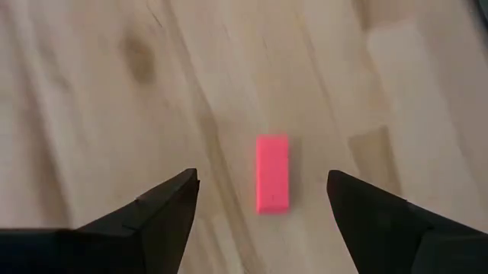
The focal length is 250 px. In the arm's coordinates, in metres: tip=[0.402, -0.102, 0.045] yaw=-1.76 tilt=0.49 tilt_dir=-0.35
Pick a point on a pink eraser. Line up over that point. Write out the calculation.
Pink eraser: at (272, 174)
Where the gripper would land: (254, 179)
Offset right in the image ≈ 0.012 m
Offset up in the image ≈ 0.003 m
Image right, in the arm's axes = (cos(yaw), sin(yaw)) = (cos(-1.76), sin(-1.76)) = (-0.188, -0.982)
Image up, in the arm's axes = (-sin(yaw), cos(yaw)) = (0.982, -0.188)
Move = offset right * image right + offset up * image up = 0.012 * (-0.188, -0.982) + 0.003 * (0.982, -0.188) = (0.001, -0.012) m
Target = tip + move = (0.402, -0.102) + (0.001, -0.012) = (0.403, -0.114) m
Length of the move = sqrt(0.001^2 + (-0.012)^2) = 0.012 m
Lined up before moving (within 0.02 m)? 0.012 < 0.02, so yes
